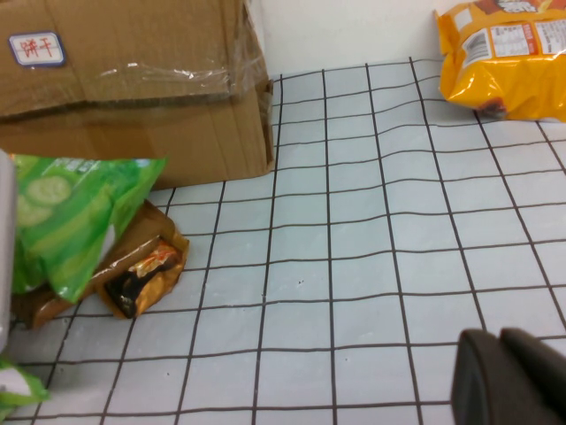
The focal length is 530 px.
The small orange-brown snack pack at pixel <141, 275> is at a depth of 0.39 m.
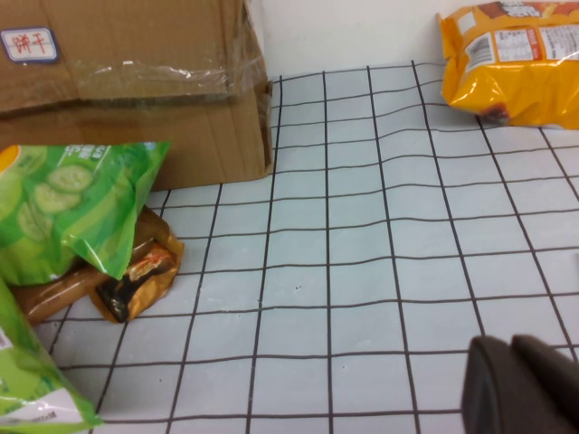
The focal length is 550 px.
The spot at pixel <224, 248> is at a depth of 0.44 m.
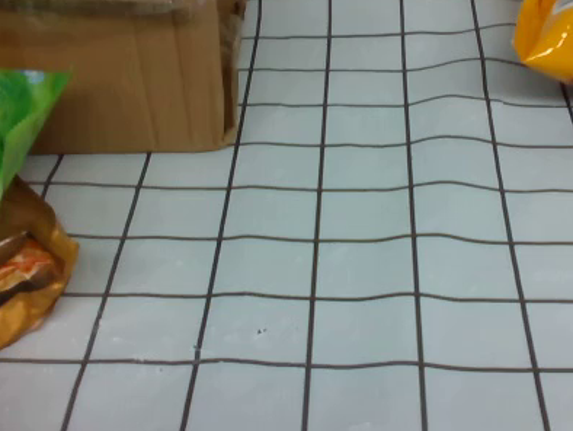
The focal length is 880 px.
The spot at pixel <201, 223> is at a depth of 0.45 m.
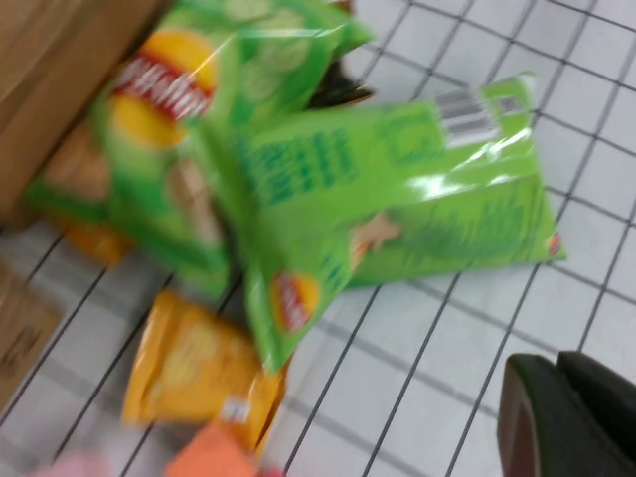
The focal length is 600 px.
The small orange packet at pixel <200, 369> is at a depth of 0.33 m.
